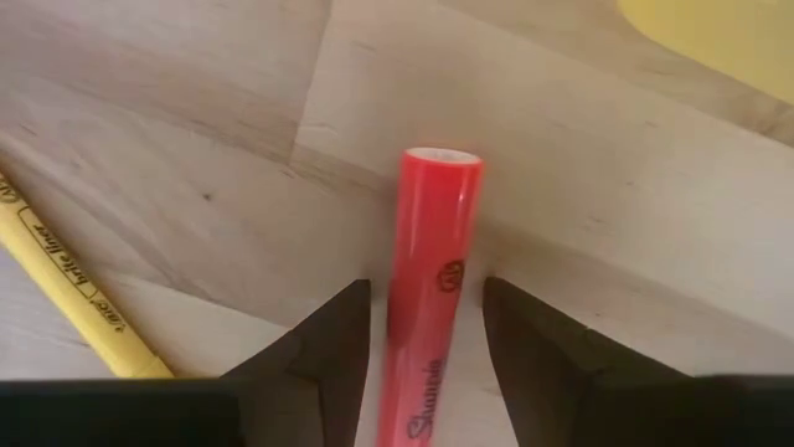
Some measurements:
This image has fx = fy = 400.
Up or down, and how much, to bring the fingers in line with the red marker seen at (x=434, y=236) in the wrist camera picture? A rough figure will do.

up by 2 centimeters

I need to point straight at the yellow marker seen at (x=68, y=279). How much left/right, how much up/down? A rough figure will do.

left by 10 centimeters, then up by 0 centimeters

